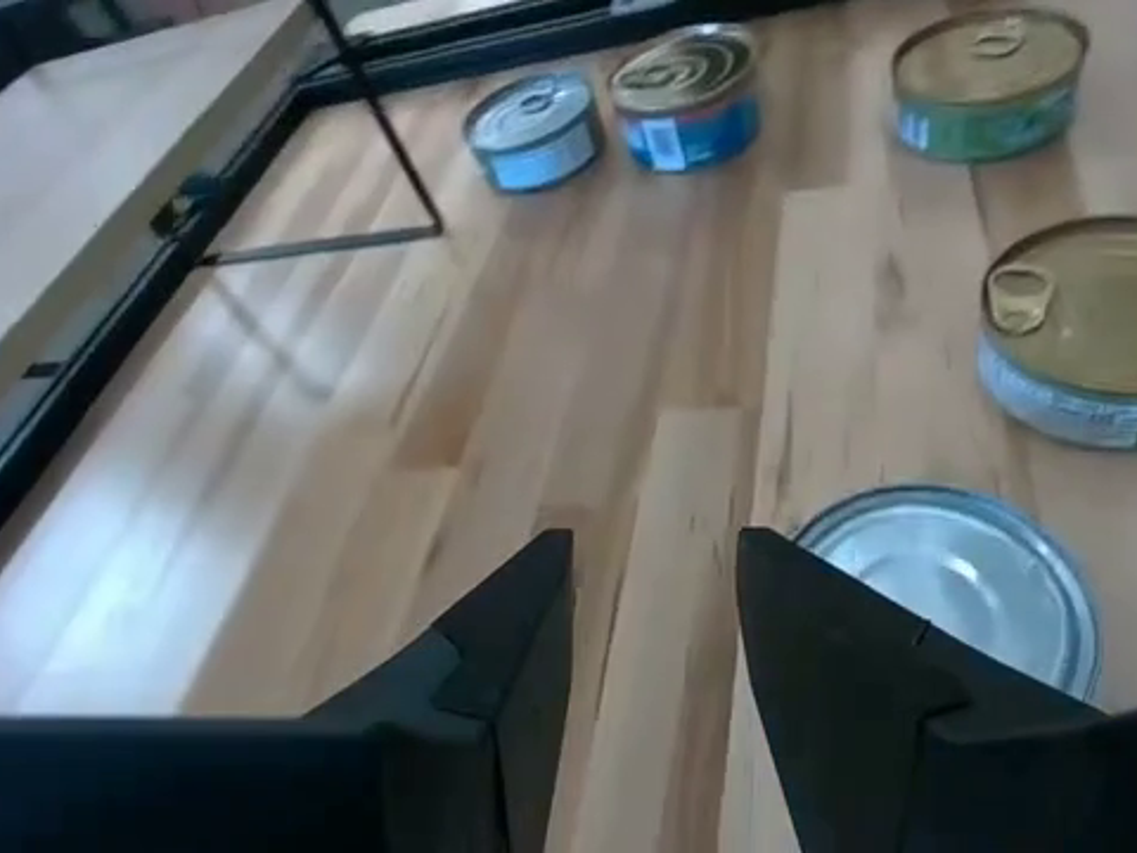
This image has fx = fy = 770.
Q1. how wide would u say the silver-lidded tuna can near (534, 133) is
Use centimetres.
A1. ~7.4 centimetres

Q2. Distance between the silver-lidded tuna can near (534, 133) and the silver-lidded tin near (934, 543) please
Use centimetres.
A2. ~33.4 centimetres

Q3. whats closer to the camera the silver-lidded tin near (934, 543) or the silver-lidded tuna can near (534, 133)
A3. the silver-lidded tin

